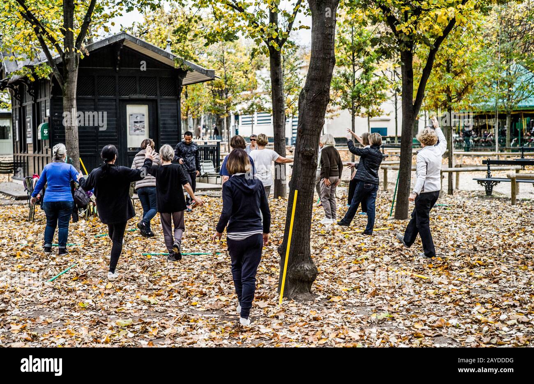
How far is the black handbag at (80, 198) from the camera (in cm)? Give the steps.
Endpoints: (80, 186), (80, 208)
Actual size ≈ 37.0 cm
Apparent size = 208 - 186 = 22 px
Focal length ≈ 570 px
Distance = focal length × actual size / apparent size = 570 × 37.0 / 22 = 958.6 cm
